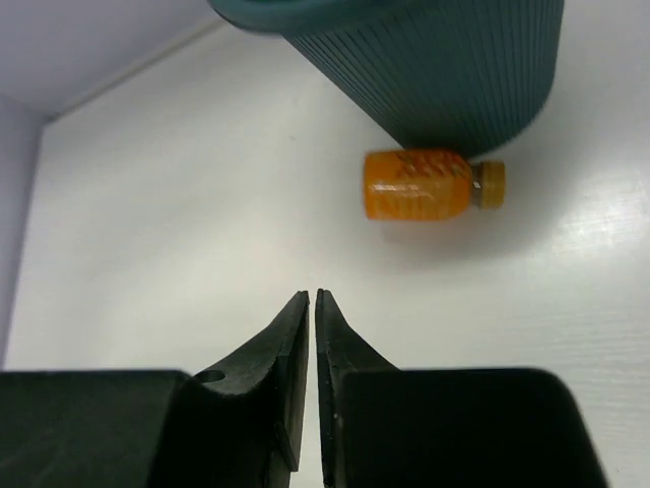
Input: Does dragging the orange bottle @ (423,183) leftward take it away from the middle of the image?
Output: no
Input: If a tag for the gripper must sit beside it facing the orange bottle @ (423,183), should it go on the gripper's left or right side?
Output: right
